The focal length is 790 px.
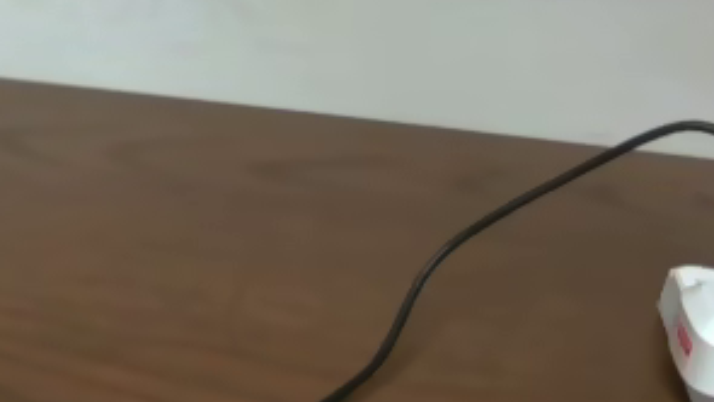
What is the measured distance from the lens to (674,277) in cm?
38.2

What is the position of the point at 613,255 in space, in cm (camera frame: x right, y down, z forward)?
(15.3, 3.3, 46.9)

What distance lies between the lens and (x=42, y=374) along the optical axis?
0.347m

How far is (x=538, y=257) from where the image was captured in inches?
18.16

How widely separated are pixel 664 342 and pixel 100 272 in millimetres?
296

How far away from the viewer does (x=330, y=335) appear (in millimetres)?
384

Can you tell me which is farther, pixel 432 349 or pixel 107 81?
pixel 107 81

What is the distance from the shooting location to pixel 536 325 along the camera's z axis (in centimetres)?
40.4

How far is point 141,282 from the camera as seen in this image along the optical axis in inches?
16.28

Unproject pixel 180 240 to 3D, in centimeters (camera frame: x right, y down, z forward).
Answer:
(-10.2, 2.4, 45.2)

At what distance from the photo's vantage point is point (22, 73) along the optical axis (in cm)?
64.4

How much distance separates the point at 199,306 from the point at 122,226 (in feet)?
0.312

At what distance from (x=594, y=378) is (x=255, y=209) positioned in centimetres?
22.6

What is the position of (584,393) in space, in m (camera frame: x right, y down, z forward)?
(0.104, 0.089, 0.359)

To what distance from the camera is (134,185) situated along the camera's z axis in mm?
507

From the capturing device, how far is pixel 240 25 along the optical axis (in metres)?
0.600

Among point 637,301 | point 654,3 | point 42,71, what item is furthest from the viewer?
point 42,71

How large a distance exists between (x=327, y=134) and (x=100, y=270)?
8.97 inches

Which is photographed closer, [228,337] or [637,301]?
[228,337]

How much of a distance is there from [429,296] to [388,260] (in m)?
0.039

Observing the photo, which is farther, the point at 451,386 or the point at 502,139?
the point at 502,139

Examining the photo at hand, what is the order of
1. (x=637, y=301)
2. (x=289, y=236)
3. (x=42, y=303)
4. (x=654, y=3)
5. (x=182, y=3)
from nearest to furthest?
(x=42, y=303) < (x=637, y=301) < (x=289, y=236) < (x=654, y=3) < (x=182, y=3)

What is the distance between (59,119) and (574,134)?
15.36 inches
